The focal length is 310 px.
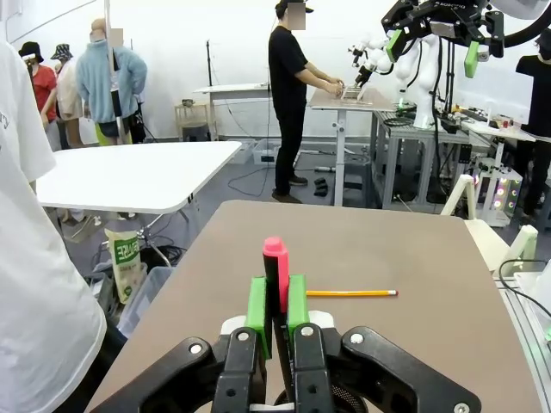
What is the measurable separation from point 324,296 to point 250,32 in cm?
404.4

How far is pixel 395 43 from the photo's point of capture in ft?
0.993

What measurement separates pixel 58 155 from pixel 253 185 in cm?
204.1

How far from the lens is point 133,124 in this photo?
2.819m

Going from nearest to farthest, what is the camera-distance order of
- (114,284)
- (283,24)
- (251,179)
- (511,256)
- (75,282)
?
(75,282) < (511,256) < (114,284) < (283,24) < (251,179)

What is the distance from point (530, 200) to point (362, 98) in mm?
1940

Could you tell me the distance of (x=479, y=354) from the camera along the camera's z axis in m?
0.351

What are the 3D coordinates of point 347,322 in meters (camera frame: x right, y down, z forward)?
(0.104, 0.162, 0.436)

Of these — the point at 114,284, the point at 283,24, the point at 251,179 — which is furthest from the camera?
the point at 251,179

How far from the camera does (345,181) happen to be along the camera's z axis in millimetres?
2852

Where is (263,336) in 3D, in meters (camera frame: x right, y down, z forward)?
(-0.005, 0.047, 0.113)

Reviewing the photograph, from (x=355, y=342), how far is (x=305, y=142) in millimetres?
4426

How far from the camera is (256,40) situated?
367.0cm

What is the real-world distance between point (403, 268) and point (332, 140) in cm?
401.0

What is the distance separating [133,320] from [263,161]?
262.9 centimetres

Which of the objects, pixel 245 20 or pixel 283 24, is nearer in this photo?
pixel 283 24

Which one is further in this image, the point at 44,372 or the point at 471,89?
the point at 471,89

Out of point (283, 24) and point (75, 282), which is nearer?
point (75, 282)

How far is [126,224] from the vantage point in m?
2.628

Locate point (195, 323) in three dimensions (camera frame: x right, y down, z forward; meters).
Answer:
(-0.123, 0.166, 0.441)

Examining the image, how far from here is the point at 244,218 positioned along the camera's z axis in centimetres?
70.6

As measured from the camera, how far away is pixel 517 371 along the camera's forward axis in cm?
30.9

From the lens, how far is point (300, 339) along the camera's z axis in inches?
4.06
